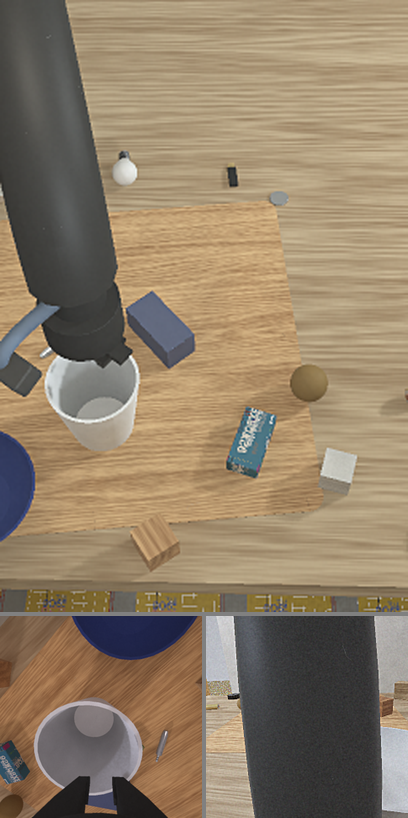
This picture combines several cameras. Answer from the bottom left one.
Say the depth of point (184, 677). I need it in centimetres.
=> 18.1 centimetres
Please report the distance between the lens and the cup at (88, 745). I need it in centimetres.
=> 18.8 centimetres
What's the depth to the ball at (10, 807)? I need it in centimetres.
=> 21.9 centimetres
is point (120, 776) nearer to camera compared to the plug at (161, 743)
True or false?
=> true
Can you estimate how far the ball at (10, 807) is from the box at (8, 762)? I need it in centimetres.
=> 8.2 centimetres
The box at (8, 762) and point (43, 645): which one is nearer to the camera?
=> point (43, 645)
